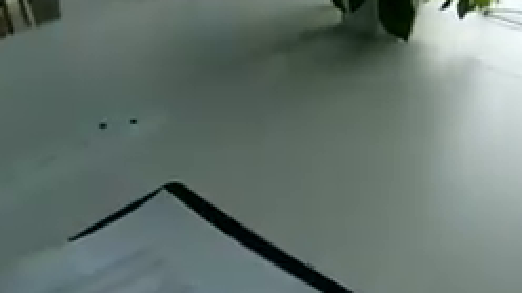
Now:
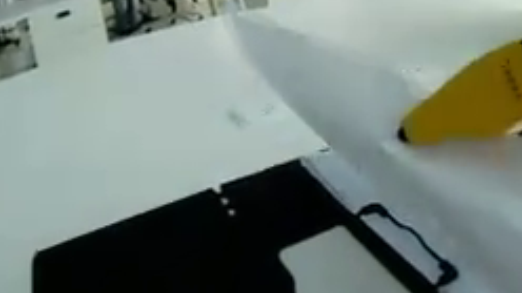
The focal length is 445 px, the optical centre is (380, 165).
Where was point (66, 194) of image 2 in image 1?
out of view
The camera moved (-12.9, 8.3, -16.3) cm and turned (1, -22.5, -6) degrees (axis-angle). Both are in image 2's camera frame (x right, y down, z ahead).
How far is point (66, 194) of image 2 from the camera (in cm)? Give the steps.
Same point in image 1: out of view, so can't triangulate
Depth by eye ~ 36.7 cm
